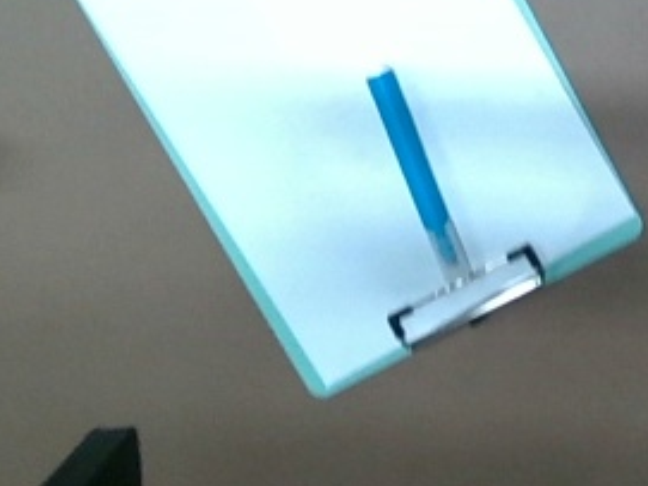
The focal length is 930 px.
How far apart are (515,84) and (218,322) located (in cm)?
22.6

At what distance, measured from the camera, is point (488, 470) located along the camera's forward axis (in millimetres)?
577

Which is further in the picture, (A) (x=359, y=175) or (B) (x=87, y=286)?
(B) (x=87, y=286)

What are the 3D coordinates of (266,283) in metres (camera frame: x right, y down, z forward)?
(-0.032, 0.023, 0.566)

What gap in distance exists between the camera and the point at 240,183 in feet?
1.813

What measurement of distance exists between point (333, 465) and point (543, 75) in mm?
271

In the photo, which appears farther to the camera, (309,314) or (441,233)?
(309,314)

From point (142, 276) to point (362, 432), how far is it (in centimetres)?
16.1

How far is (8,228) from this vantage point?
23.11 inches

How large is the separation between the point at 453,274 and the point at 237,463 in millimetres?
181

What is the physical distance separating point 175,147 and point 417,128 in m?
0.141

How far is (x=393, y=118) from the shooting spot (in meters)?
0.508

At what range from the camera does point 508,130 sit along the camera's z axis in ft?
1.691

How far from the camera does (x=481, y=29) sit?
50.3cm

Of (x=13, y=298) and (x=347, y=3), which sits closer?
(x=347, y=3)

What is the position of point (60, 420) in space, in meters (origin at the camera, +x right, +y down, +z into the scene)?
(-0.157, 0.105, 0.616)

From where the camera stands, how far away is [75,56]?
0.551m

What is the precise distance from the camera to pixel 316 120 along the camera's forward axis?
534 mm

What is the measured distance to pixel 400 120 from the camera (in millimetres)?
508

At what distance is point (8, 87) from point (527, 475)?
38.3 cm

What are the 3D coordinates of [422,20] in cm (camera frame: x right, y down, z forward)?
(5.4, -12.4, 50.7)

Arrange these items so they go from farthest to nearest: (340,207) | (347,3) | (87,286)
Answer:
(87,286) → (340,207) → (347,3)

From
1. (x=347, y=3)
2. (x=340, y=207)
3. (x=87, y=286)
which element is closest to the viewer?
(x=347, y=3)
